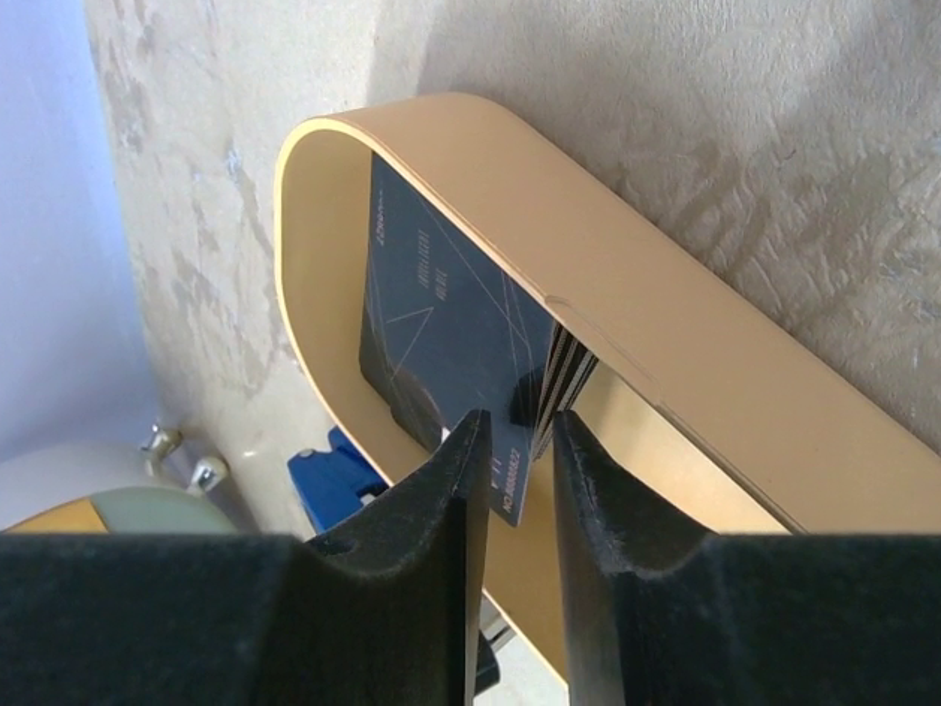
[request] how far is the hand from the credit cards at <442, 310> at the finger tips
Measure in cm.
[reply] about 3.3 centimeters
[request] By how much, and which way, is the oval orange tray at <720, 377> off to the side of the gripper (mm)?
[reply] right by 34 millimeters
